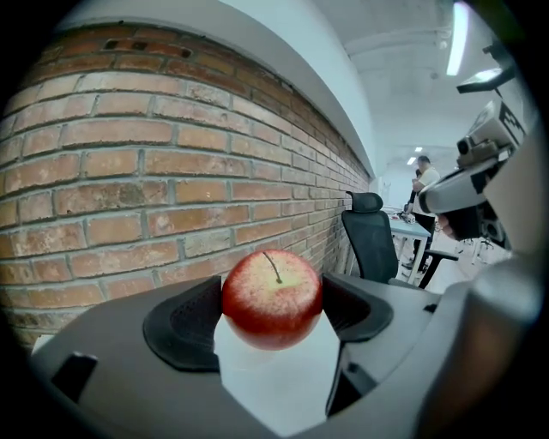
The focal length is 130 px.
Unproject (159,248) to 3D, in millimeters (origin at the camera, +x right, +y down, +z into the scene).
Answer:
(-215, 58, 194)

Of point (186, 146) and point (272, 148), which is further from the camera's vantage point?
point (272, 148)

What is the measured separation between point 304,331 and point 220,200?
275mm

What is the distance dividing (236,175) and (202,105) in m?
0.18

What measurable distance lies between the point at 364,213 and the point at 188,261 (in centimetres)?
96.4

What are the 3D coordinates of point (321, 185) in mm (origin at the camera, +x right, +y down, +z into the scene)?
(234, -159, 615)

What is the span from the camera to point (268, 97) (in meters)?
0.32

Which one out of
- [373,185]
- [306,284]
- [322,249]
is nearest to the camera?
[306,284]

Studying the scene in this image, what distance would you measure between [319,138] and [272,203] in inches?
17.89

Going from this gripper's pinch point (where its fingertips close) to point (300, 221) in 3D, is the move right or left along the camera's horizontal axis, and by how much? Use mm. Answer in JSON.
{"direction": "right", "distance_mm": 98}

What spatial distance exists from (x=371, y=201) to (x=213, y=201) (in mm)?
999

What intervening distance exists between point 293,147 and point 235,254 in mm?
404

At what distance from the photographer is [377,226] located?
0.77 m

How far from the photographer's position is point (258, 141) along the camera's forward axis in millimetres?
324

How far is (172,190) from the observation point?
0.20 m

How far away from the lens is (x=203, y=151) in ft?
0.76

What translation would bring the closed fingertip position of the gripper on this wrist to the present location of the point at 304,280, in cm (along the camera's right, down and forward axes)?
(1.1, -1.4, -3.5)

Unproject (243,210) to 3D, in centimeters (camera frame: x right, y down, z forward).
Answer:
(-7.8, -1.8, 32.0)

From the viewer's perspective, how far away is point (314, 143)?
1.752 ft

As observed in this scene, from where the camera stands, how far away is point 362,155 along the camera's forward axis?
1.04m

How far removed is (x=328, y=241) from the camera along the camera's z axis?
2.555 ft

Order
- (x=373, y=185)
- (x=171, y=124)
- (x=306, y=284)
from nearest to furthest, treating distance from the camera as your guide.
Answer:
(x=306, y=284) → (x=171, y=124) → (x=373, y=185)

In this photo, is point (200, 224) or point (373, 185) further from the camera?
point (373, 185)

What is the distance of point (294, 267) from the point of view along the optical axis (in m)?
0.08

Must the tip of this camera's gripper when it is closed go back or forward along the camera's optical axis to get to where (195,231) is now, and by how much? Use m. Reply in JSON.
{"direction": "forward", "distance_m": 0.132}

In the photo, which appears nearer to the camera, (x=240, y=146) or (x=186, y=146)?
(x=186, y=146)

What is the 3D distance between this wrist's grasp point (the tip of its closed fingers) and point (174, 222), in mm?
227
